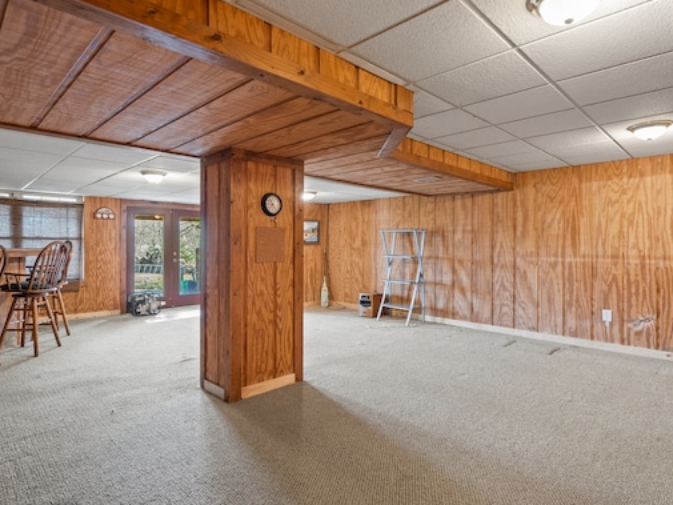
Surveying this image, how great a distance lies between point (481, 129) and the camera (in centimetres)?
342

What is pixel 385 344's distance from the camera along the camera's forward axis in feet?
16.3

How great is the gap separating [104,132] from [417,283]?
4.98 m

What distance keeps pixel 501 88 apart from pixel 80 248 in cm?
673

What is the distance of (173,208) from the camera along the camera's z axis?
24.2ft

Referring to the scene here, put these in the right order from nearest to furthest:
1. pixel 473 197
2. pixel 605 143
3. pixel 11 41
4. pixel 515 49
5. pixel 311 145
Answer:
pixel 11 41, pixel 515 49, pixel 311 145, pixel 605 143, pixel 473 197

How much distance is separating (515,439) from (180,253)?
6.48 meters

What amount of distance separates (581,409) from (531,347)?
1.89 metres

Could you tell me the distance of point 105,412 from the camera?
111 inches

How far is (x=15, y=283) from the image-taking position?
14.3 ft

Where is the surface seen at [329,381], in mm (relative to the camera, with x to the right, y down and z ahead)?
(-63, 1133, 3558)

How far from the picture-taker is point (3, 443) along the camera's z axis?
236 cm

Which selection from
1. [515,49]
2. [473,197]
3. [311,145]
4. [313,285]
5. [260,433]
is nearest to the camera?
[515,49]

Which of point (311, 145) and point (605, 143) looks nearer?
point (311, 145)

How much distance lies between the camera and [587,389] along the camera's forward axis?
3.48 m

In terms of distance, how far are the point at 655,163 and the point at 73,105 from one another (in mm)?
5443

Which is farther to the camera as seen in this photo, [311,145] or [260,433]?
[311,145]

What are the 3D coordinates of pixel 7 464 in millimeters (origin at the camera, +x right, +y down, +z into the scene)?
(-1784, 1145, 2146)

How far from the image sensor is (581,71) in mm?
2277

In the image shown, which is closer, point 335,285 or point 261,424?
point 261,424

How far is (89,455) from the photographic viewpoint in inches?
88.9

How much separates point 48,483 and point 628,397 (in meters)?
4.00

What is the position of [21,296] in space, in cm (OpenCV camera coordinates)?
(-339, 47, 421)
